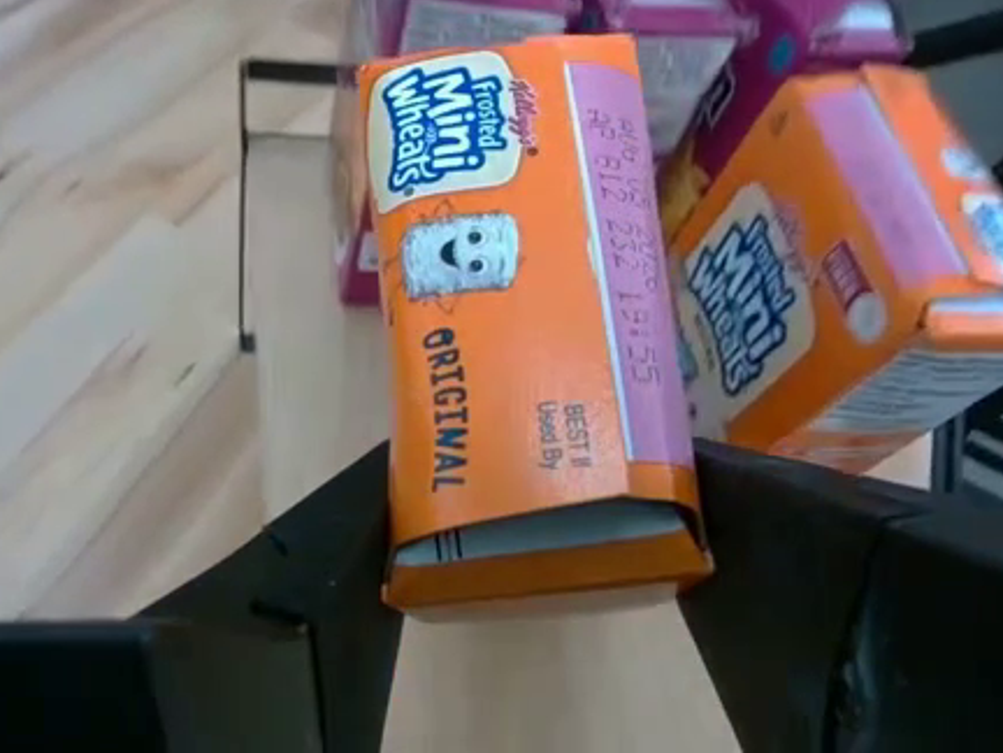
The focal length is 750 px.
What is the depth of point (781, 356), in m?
0.183
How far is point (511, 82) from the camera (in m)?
0.094
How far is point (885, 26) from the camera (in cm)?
19.8
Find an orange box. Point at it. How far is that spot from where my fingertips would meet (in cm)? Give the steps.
Where the fingertips would meet: at (528, 473), depth ≈ 11.0 cm
Orange box: at (874, 300), depth ≈ 15.6 cm
Ahead = object depth - fingertip depth = 15.6 - 11.0 = 4.6 cm
Right of the fingertips ≈ 7.6 cm
Down from the fingertips ≈ -2.8 cm
Total distance = sqrt(ahead^2 + right^2 + down^2) = sqrt(4.6^2 + 7.6^2 + (-2.8)^2) = 9.3 cm
